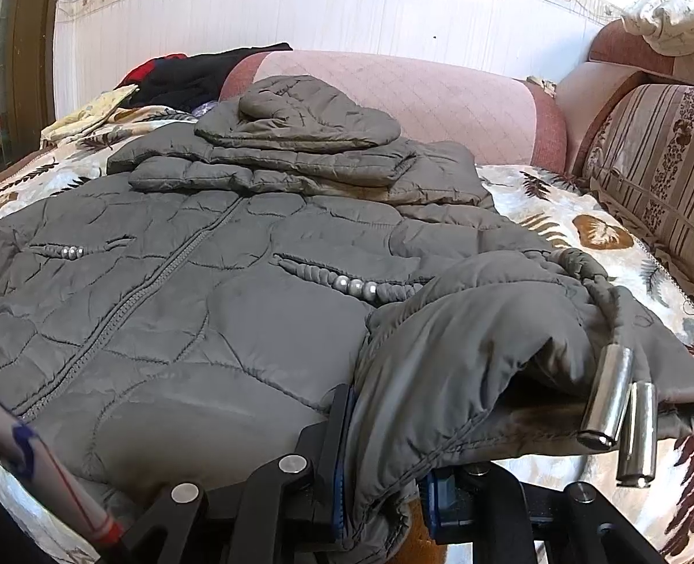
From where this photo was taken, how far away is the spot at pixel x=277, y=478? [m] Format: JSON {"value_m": 0.068}
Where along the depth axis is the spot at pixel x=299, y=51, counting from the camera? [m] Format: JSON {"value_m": 0.668}
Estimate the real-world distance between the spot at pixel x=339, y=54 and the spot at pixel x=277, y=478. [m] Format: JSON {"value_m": 0.800}
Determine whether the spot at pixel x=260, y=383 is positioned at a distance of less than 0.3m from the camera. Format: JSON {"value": true}
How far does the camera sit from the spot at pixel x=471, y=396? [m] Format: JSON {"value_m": 0.068}
